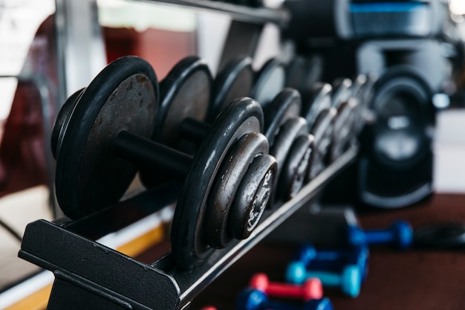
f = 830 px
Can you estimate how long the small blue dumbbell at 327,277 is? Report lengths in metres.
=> It's 0.17 metres long.
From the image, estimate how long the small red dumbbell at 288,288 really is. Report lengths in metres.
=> It's about 0.16 metres long.
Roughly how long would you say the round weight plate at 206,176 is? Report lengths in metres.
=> Somewhere around 0.22 metres.
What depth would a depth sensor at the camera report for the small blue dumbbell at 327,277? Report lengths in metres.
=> Depth: 1.88 metres.
